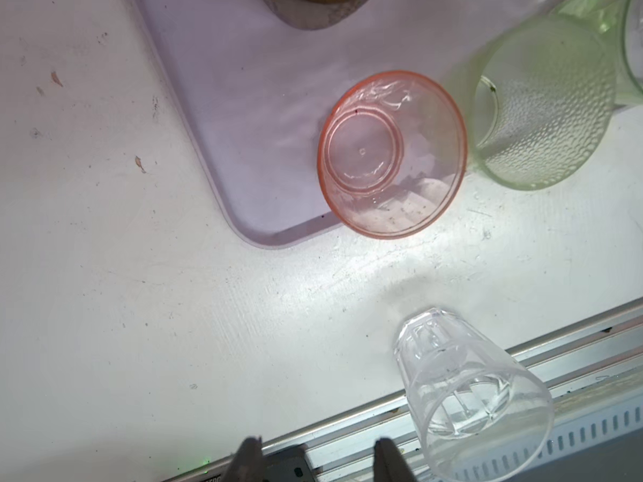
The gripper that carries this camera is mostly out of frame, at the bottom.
quick check: the tray located at (259, 77) left or right of the tool tip
left
Is the tray located at (259, 77) still farther away than 50 centimetres along the line the tool tip is pointing? Reply YES or NO.
NO
